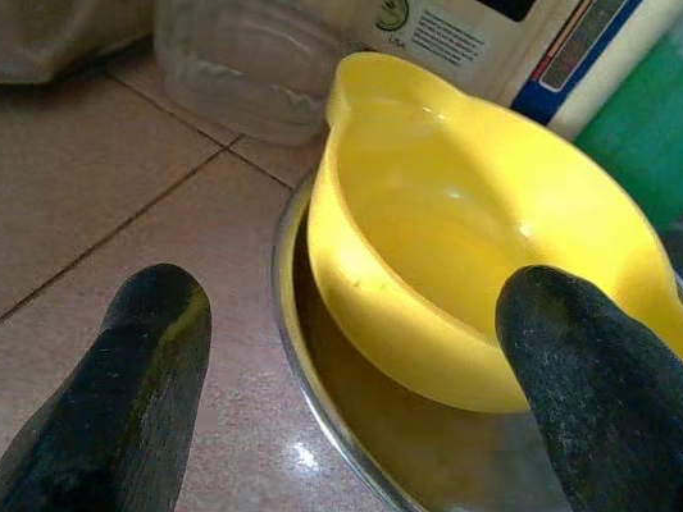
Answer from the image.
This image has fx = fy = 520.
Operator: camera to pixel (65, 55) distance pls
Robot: 18.5cm
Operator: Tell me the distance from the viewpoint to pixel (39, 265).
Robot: 15.6cm
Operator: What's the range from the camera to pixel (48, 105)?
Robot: 19.5cm
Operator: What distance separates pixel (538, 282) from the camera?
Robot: 9.5cm
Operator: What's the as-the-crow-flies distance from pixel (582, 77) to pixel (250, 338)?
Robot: 17.3cm
